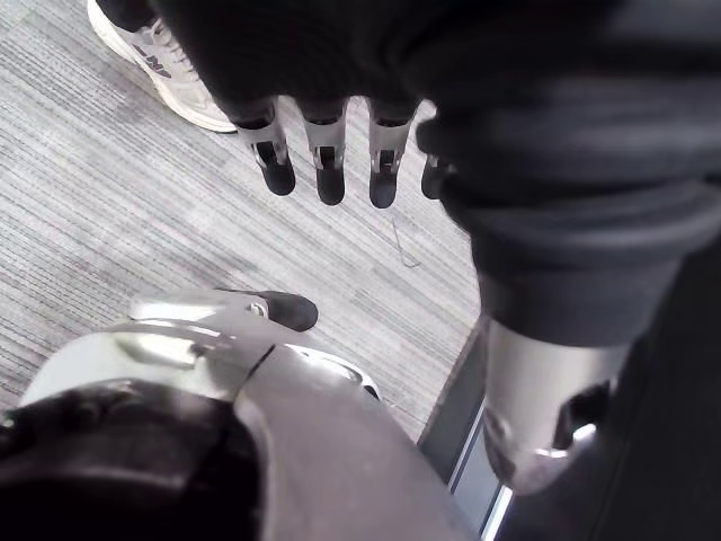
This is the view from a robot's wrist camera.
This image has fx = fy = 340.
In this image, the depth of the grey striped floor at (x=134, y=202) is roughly 52.8 cm.
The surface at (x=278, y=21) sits 6.7 cm from the camera.
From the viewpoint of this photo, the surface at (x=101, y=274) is 50.8 cm away.
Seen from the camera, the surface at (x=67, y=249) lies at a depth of 49.6 cm.
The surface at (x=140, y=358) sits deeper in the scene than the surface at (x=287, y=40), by 6.1 cm.
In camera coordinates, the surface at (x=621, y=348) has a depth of 7.3 cm.
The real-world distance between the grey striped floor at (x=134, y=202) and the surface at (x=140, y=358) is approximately 50.6 cm.
